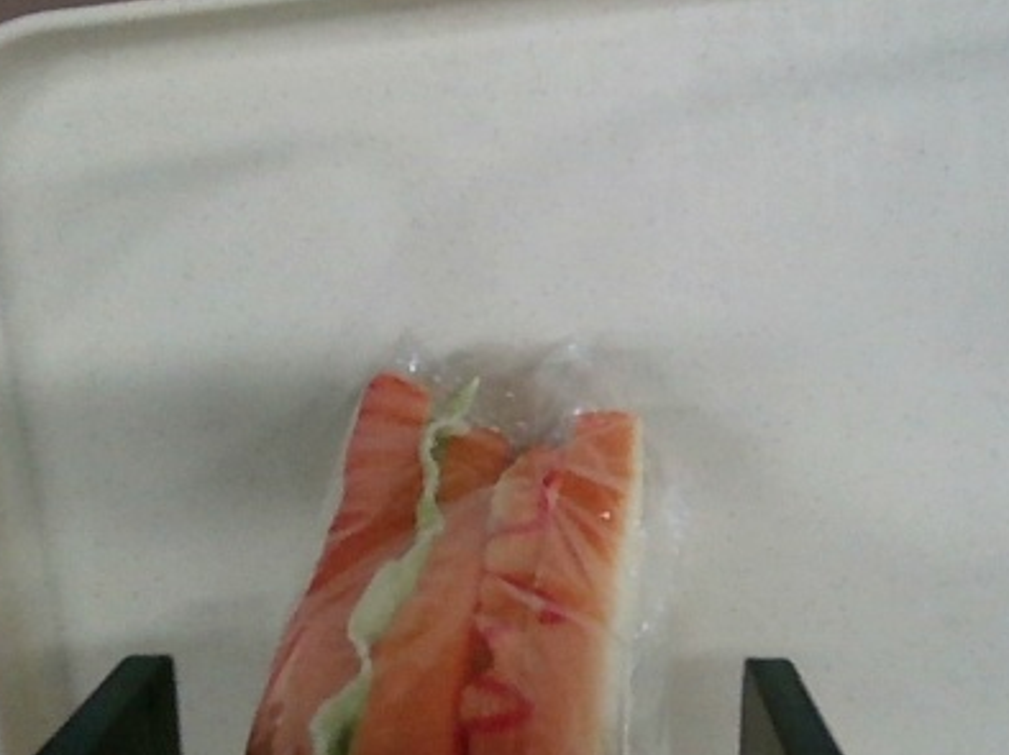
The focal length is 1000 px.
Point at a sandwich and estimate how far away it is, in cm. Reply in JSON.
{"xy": [459, 694], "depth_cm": 13.0}
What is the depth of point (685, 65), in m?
0.186
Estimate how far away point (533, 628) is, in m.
0.137
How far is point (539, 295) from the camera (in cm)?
19.0
